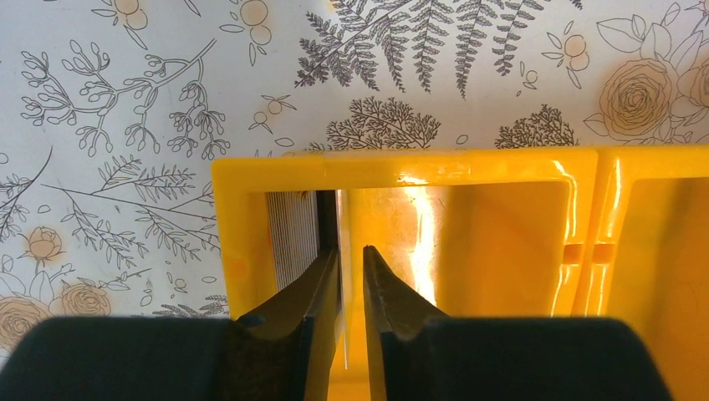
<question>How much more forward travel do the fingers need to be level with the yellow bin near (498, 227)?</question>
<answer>1.7 centimetres</answer>
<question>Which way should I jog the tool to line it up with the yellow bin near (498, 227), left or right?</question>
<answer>Right</answer>
